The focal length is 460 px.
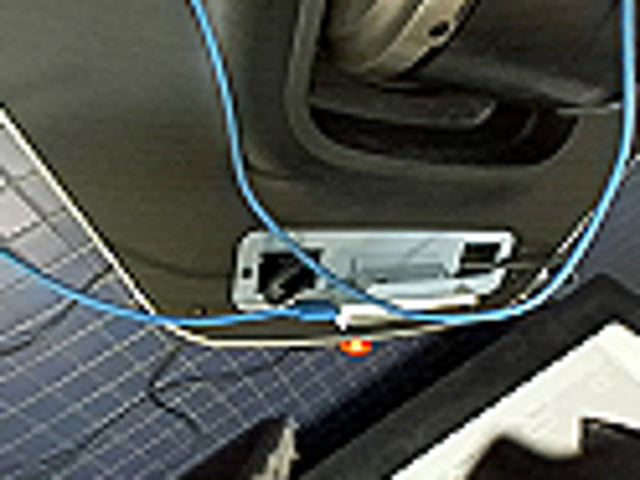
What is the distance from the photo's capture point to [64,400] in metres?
0.653

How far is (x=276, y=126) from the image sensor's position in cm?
23.4

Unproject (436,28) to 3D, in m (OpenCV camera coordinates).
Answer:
(0.043, -0.079, 0.172)

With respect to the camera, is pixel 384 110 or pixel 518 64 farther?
pixel 384 110

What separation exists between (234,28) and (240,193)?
0.079 m

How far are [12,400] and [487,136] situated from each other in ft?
2.180

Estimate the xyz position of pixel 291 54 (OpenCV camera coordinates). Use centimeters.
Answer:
(-1.2, -8.1, 20.5)

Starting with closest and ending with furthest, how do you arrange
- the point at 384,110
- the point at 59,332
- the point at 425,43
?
the point at 425,43, the point at 384,110, the point at 59,332

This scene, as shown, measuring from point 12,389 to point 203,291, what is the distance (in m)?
0.514

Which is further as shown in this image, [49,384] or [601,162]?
[49,384]

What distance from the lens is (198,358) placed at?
0.709 meters

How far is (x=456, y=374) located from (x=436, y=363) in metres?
0.175

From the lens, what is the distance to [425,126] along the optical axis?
12.83 inches

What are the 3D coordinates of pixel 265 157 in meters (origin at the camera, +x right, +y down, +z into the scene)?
(-0.028, -0.042, 0.242)

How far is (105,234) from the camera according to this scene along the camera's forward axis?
0.742ft

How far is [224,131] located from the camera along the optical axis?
0.763 ft

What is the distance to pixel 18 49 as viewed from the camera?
0.187 meters

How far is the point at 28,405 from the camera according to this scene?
0.634 meters

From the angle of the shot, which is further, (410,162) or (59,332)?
(59,332)

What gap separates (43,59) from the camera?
192 millimetres

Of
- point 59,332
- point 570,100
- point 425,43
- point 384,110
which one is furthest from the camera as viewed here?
point 59,332

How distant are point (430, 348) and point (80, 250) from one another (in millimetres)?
643

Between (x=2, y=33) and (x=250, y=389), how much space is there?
2.233ft
